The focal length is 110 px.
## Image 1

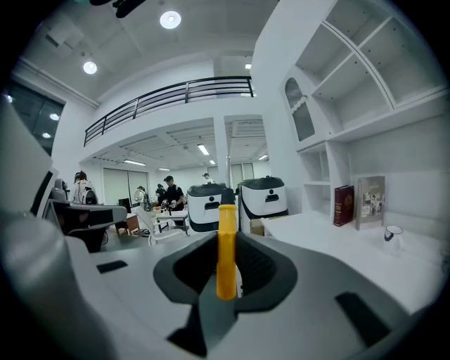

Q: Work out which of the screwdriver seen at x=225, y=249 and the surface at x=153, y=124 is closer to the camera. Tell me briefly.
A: Going with the screwdriver seen at x=225, y=249.
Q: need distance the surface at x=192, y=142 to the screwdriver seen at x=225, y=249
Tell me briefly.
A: Straight line: 3.98 m.
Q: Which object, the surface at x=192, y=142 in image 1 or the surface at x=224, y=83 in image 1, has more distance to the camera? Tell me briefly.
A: The surface at x=192, y=142 in image 1 is deeper.
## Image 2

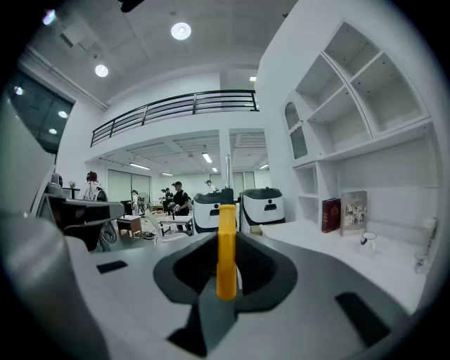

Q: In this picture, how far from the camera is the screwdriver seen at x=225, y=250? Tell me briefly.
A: The camera is 0.10 m from the screwdriver seen at x=225, y=250.
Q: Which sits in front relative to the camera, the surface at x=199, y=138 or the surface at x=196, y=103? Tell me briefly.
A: The surface at x=196, y=103, it seems.
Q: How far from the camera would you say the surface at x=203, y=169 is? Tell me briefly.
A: Estimated at 4.96 m.
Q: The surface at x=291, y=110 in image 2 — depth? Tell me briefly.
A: Roughly 0.78 m from the viewpoint.
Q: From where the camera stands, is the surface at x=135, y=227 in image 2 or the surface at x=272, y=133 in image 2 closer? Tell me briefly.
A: Closer: the surface at x=272, y=133 in image 2
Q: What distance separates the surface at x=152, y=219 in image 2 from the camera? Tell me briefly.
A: About 1.08 m from the camera.
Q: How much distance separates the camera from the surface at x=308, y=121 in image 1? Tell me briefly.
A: 0.57 m or so.
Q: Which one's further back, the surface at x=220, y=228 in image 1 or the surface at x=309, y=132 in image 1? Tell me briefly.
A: I think the surface at x=309, y=132 in image 1.
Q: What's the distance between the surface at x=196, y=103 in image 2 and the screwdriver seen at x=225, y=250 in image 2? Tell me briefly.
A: Best guess: 3.29 m.
